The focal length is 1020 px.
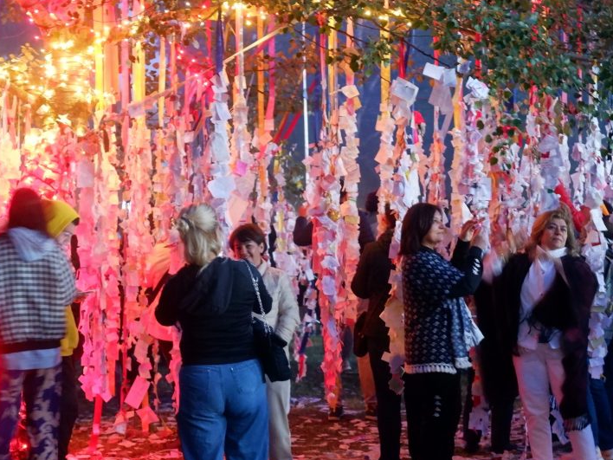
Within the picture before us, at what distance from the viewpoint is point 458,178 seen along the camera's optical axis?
7.04 metres

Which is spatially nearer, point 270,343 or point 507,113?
point 270,343

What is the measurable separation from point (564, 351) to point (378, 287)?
1204 millimetres

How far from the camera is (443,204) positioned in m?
7.47

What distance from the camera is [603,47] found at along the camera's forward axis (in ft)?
19.8

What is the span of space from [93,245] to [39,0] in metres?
2.71

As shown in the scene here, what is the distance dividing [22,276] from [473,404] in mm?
3168

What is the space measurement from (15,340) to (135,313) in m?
2.09

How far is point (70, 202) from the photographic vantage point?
7131 mm

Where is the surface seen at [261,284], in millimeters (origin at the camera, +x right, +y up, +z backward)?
(-187, -228, -4271)

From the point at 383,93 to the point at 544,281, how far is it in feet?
7.86

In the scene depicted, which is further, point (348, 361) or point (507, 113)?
point (348, 361)

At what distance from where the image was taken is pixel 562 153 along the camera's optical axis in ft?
21.4

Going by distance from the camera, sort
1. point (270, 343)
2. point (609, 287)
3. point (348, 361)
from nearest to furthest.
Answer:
point (270, 343) → point (609, 287) → point (348, 361)

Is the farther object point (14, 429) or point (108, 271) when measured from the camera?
point (108, 271)

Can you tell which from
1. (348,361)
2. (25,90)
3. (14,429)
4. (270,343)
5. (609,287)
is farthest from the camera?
(348,361)

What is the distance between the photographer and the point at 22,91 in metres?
8.73

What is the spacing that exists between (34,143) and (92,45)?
0.95 meters

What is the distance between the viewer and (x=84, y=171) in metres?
6.67

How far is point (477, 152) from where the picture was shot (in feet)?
22.4

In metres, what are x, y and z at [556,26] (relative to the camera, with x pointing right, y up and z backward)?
(1.52, 1.24, -6.26)

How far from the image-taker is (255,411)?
4.10 metres

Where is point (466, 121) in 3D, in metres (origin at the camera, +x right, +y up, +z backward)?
(1.07, 0.72, -6.88)
